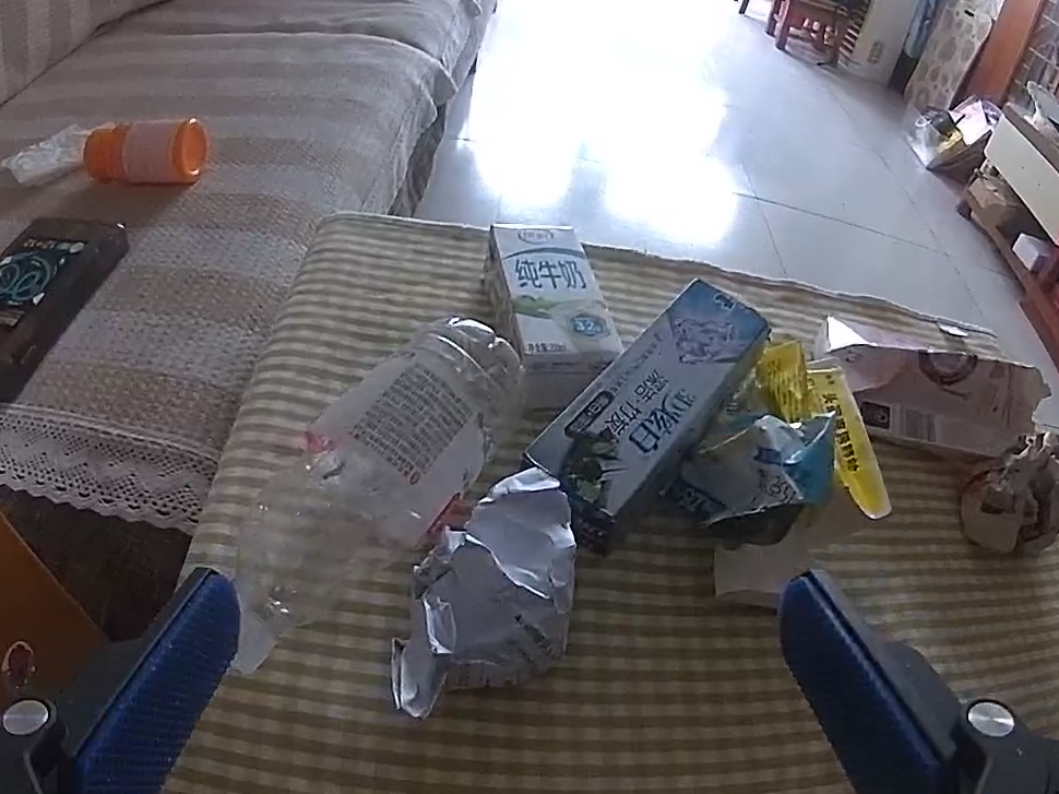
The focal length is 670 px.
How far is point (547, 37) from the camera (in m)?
2.099
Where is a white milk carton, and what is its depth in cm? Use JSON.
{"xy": [552, 301], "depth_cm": 34.3}
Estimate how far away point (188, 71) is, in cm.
73.0
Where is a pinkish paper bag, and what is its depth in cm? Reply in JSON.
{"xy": [936, 388], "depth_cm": 35.4}
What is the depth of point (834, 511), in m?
0.272
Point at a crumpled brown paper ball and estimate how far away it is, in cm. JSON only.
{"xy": [1023, 493], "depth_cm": 29.3}
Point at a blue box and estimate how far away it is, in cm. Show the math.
Pixel: (652, 410)
Opposite edges: (606, 369), (690, 450)
Apparent size = √((690 − 606)² + (450 − 369)²) = 117 px
True size ≈ 5.3 cm
Distance = focal length × true size ÷ apparent size = 670 × 5.3 ÷ 117 = 30.4 cm
